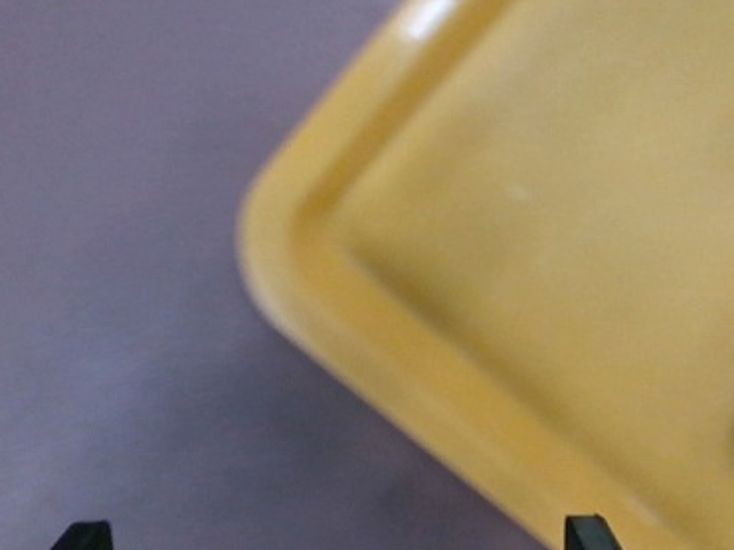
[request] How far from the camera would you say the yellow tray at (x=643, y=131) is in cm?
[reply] 24.3
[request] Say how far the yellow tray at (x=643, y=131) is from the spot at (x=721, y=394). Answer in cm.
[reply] 9.8
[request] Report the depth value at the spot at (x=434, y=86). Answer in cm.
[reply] 24.1
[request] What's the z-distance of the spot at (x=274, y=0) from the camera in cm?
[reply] 24.0
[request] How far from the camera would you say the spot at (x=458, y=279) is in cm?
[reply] 26.0
